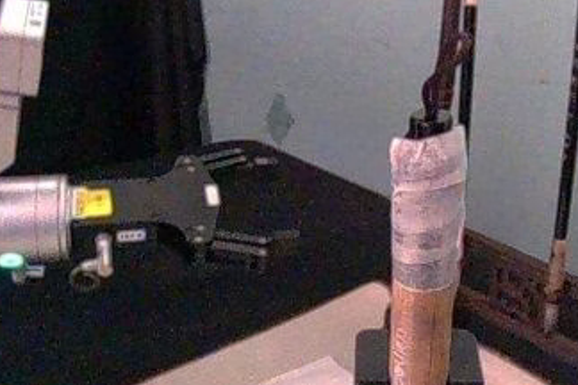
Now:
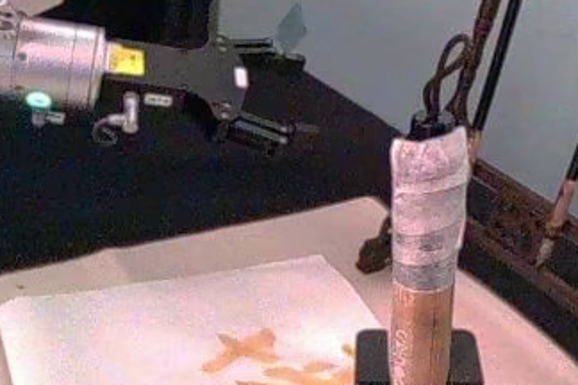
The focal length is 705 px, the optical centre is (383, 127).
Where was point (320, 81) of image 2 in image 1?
[308, 166]
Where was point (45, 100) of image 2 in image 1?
[17, 259]
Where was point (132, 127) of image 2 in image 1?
[107, 270]
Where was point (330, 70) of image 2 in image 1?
[318, 151]
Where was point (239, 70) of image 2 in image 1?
[210, 188]
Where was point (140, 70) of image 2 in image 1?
[108, 209]
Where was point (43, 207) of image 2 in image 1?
[42, 361]
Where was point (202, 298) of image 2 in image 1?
out of view
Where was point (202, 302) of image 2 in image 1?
out of view
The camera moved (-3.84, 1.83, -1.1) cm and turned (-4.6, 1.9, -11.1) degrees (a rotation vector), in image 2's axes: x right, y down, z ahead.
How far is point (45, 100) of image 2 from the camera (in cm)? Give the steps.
Match in image 1: (17, 259)
Lens distortion: small
With the camera's turn undone = (17, 259) rotated by (4.6, -1.9, 11.1) degrees = (-24, 128)
Disparity in x = -24 − 45 = -69 px
Pixels from centre = -24 − 383 = -407 px
Depth = (focal length × move right − pixels from centre × move ahead) / disparity = (705 × (-3.84) − (-407) × (-1.1)) / (-69) = (-2707.2 − 447.7) / (-69) = -3154.9 / (-69) = 45.7 cm
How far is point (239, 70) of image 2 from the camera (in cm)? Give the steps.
Match in image 1: (210, 188)
Lens distortion: small
With the camera's turn undone = (210, 188) rotated by (4.6, -1.9, 11.1) degrees = (182, 95)
Disparity in x = 182 − 239 = -57 px
Pixels from centre = 182 − 383 = -201 px
Depth = (focal length × move right − pixels from centre × move ahead) / disparity = (705 × (-3.84) − (-201) × (-1.1)) / (-57) = (-2707.2 − 221.1) / (-57) = -2928.3 / (-57) = 51.4 cm
